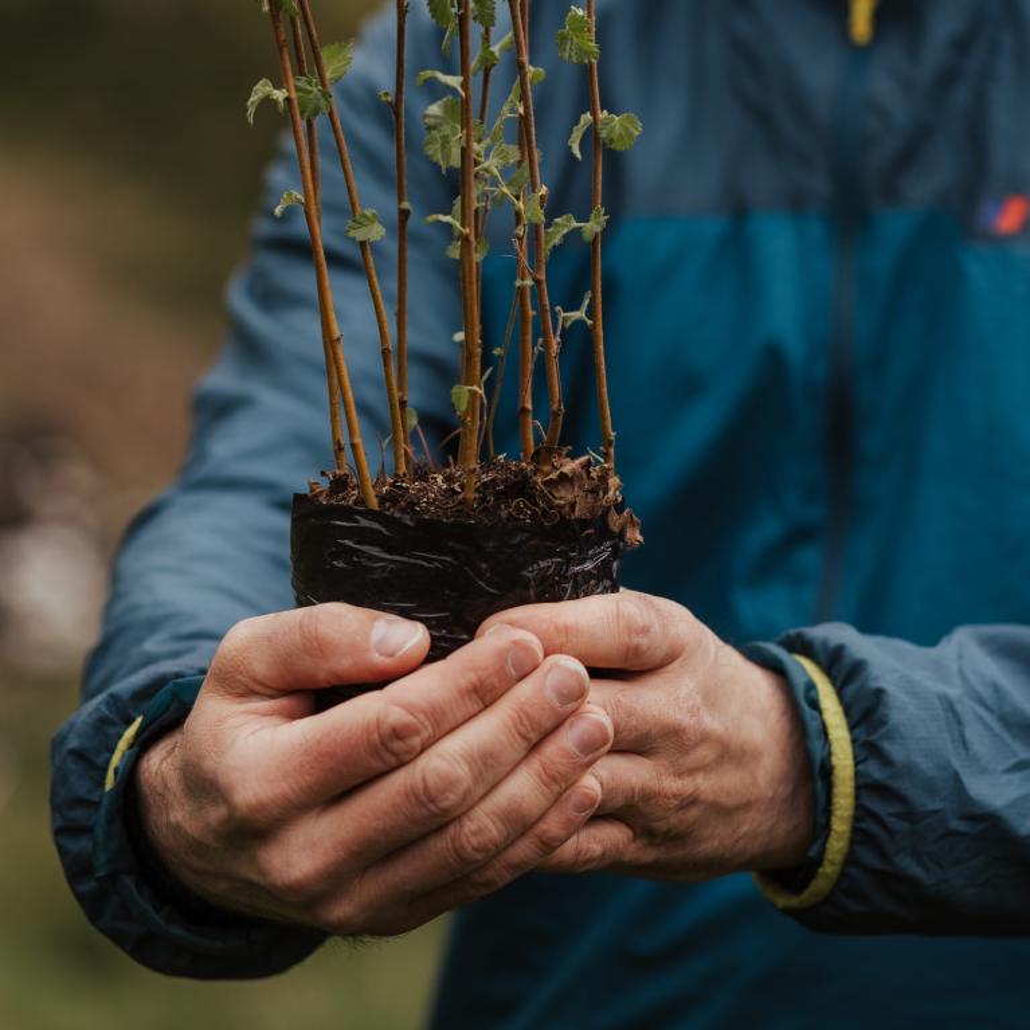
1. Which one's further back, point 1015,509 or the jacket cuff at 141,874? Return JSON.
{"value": "point 1015,509"}
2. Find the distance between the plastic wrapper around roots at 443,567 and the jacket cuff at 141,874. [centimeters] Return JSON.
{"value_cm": 17.3}
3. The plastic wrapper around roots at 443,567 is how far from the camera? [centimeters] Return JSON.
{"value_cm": 75.0}
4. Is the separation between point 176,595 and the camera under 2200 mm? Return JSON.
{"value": true}
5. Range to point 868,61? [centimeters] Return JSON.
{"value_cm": 99.5}
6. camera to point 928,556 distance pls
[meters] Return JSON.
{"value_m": 0.950}
